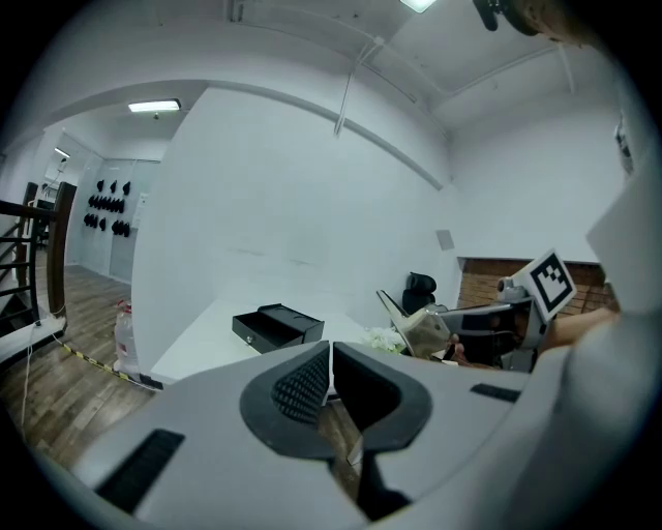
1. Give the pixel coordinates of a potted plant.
I can't answer that: there isn't a potted plant in the photo.
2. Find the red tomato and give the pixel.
I can't answer that: there isn't a red tomato in the photo.
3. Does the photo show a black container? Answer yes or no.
Yes
